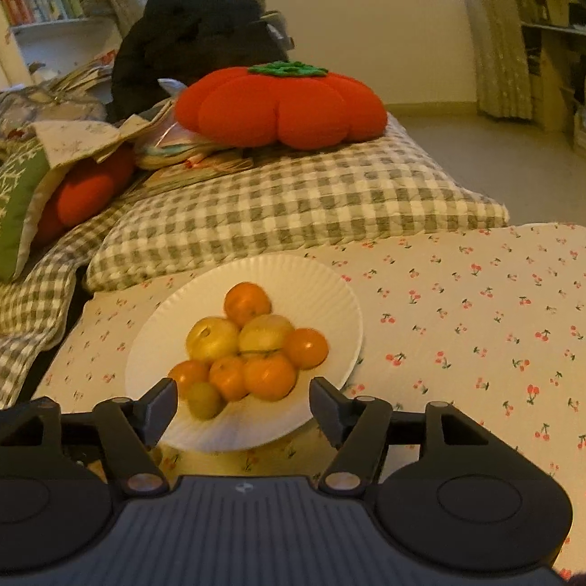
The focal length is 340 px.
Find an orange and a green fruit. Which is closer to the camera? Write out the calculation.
Orange: pixel (246, 302), depth ≈ 29.7 cm
Green fruit: pixel (204, 399), depth ≈ 24.1 cm
Depths: 24.1 < 29.7
Answer: green fruit
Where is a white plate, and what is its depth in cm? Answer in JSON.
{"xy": [304, 290], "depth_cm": 30.9}
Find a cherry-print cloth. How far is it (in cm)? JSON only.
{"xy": [492, 322], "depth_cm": 24.6}
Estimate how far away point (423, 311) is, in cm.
28.6
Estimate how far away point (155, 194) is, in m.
0.538
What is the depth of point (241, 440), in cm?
21.2
